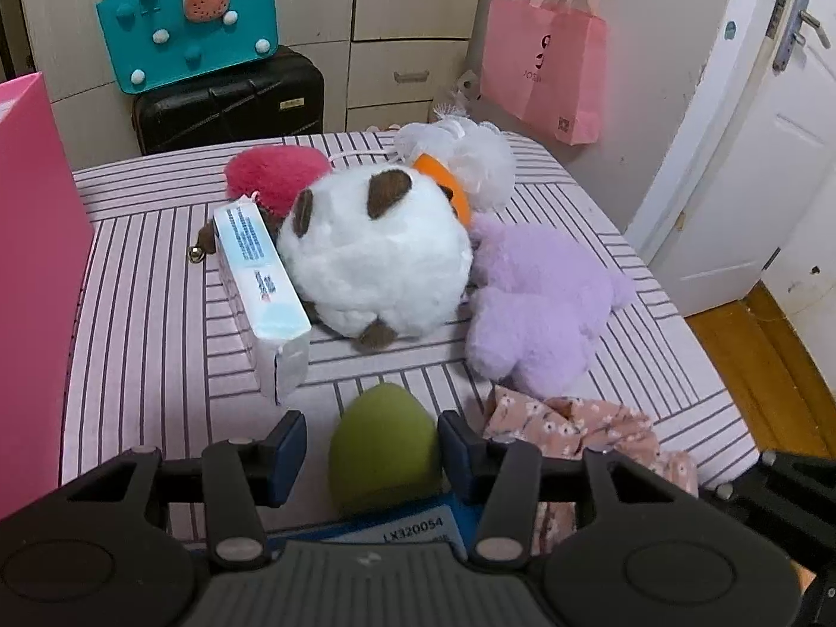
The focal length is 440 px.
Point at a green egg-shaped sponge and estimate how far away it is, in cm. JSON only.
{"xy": [383, 448], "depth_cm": 13.2}
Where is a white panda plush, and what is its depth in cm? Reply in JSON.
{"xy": [373, 244], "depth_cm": 16.0}
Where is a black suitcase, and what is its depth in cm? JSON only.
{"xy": [274, 97], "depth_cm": 70.7}
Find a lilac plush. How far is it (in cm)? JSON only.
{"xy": [545, 301], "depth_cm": 18.4}
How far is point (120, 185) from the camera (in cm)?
26.4
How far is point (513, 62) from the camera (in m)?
0.78
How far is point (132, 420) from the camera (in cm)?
16.7
